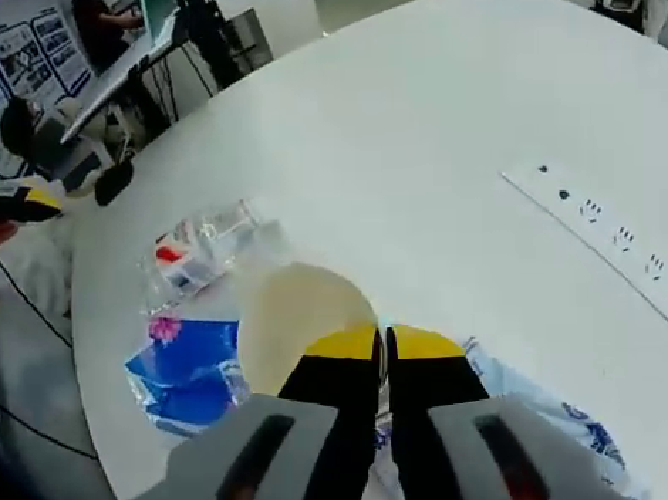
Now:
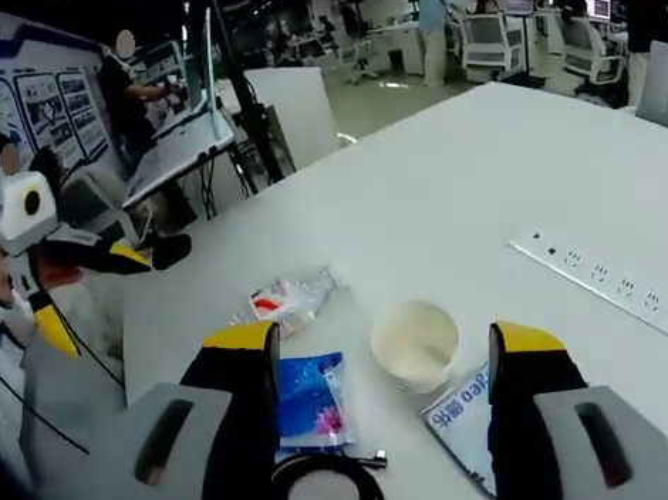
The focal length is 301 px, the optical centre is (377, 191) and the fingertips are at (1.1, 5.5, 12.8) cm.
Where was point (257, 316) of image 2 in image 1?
[159, 269]
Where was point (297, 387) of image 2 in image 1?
[204, 358]
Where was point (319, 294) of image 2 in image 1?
[229, 239]
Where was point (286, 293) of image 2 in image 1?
[189, 239]
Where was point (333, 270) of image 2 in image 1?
[251, 205]
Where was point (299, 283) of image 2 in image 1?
[207, 225]
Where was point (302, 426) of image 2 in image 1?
[201, 405]
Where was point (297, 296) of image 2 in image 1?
[202, 243]
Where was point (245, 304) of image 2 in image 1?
[151, 253]
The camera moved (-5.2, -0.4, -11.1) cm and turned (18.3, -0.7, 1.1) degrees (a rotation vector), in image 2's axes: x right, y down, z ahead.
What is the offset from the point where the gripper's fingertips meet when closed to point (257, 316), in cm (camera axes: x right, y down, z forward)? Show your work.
Same point in image 1: (159, 269)
Lens distortion: too large to triangulate
Estimated depth ≈ 28.2 cm
Right of the camera ≈ -12.7 cm
Down from the camera ≈ 13.3 cm
From the fingertips = (right, down, depth) - fingertips = (-12.7, 13.3, 28.2) - (1.1, 5.5, 12.8) = (-13.8, 7.8, 15.4) cm
Would closing now pinch that exact spot? no
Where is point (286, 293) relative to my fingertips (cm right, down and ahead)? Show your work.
Same point in image 1: (189, 239)
Lens distortion: too large to triangulate
Estimated depth ≈ 29.8 cm
Right of the camera ≈ -9.7 cm
Down from the camera ≈ 11.0 cm
From the fingertips = (right, down, depth) - fingertips = (-9.7, 11.0, 29.8) - (1.1, 5.5, 12.8) = (-10.8, 5.5, 17.0) cm
Would closing now pinch that exact spot? no
